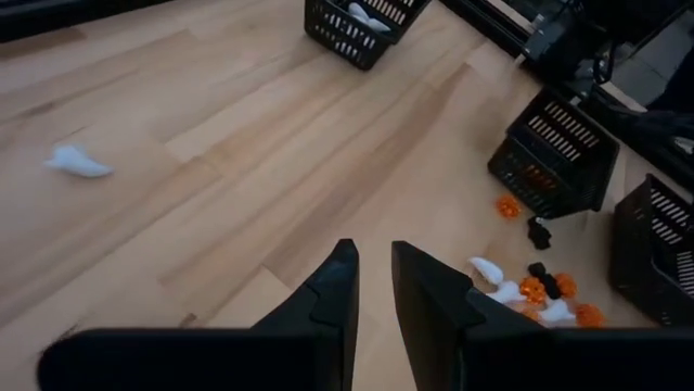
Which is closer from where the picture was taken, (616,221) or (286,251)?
(286,251)

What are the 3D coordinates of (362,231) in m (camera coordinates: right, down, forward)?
(0.011, 0.027, 0.282)

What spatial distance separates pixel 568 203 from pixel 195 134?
1.130 ft

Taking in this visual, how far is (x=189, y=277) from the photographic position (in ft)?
0.71

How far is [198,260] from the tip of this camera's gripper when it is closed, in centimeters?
15.9

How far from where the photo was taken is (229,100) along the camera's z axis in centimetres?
30.3

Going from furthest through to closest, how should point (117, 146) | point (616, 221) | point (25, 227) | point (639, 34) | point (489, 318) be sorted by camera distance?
point (639, 34) → point (616, 221) → point (117, 146) → point (25, 227) → point (489, 318)

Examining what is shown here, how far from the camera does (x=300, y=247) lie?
0.838ft

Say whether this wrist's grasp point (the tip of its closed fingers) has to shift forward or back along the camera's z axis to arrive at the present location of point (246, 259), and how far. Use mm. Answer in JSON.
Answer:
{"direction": "forward", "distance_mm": 127}

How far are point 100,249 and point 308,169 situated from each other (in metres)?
0.15

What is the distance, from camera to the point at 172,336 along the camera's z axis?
0.114ft

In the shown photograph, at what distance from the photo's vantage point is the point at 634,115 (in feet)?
1.73

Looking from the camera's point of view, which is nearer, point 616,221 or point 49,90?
point 49,90

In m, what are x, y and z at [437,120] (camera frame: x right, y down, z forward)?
(0.100, -0.089, 0.398)

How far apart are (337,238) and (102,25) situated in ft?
0.88

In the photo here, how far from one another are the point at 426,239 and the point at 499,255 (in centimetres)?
7.7

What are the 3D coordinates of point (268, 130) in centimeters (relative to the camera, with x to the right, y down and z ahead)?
(-6.9, -5.8, 30.1)

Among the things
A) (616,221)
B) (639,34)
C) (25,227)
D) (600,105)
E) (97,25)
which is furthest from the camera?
(600,105)

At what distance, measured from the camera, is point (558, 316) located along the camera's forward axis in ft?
0.98

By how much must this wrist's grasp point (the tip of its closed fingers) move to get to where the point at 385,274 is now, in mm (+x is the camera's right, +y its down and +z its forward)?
(17, 39, 160)

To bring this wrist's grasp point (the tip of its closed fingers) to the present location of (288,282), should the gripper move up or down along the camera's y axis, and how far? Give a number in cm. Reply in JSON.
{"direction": "down", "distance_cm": 3.8}

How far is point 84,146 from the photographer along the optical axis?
237mm

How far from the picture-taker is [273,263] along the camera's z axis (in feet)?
0.79

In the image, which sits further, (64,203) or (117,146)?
(117,146)

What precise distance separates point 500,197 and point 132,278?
1.087 ft

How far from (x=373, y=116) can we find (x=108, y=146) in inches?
9.08

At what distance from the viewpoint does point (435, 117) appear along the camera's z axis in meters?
0.40
